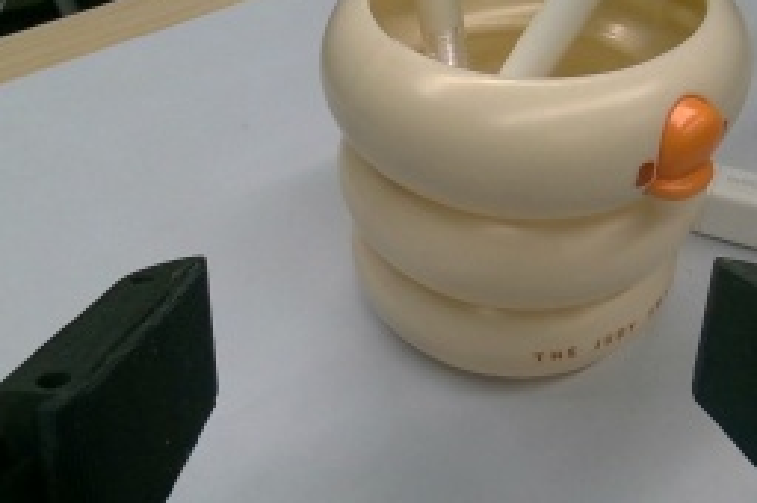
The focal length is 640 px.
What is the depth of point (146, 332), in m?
0.080
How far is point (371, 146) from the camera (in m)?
0.143
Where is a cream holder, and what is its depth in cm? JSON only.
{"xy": [524, 181], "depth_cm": 13.0}
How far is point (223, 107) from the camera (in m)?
0.294
